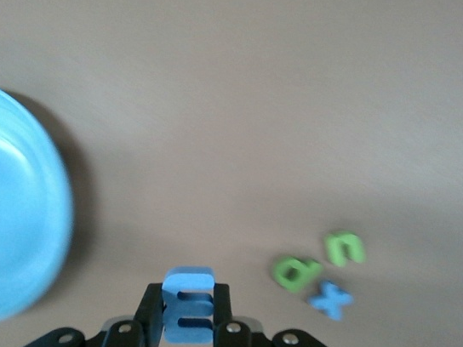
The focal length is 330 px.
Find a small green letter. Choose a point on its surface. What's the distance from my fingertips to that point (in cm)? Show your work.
Where the fingertips would meet: at (187, 315), depth ≈ 16.4 cm
Small green letter: at (293, 274), depth ≈ 26.1 cm
Ahead = object depth − fingertip depth = 26.1 − 16.4 = 9.7 cm
Right of the fingertips ≈ 7.8 cm
Down from the fingertips ≈ 0.4 cm
Distance = √(ahead² + right² + down²) = √(9.7² + 7.8² + 0.4²) = 12.5 cm
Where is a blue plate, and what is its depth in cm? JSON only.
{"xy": [3, 204], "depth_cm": 27.4}
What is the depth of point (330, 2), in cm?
24.2
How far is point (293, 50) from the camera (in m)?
0.25
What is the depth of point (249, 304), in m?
0.27
